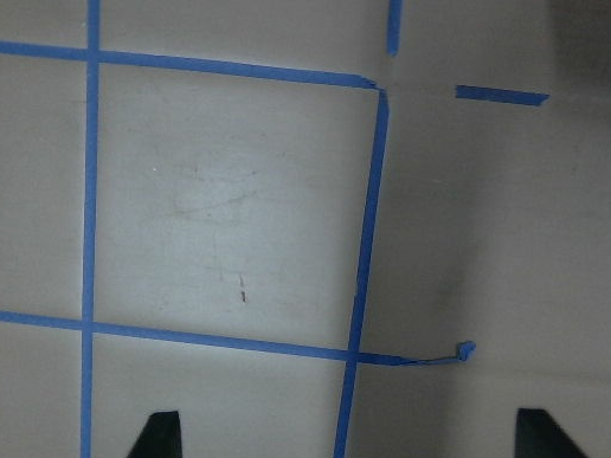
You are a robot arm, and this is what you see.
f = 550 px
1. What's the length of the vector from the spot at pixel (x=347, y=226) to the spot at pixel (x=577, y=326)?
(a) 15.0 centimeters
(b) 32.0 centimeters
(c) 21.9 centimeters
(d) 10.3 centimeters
c
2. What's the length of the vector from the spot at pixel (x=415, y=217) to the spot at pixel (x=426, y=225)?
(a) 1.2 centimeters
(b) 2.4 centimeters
a
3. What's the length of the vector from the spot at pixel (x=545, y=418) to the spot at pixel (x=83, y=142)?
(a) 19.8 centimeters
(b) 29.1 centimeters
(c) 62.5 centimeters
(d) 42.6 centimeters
d
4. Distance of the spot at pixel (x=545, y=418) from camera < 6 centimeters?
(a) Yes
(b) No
b
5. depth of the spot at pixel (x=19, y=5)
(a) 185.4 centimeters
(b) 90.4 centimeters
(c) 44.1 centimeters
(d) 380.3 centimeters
c
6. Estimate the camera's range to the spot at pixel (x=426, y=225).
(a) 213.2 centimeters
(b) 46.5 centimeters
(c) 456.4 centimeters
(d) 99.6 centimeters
b
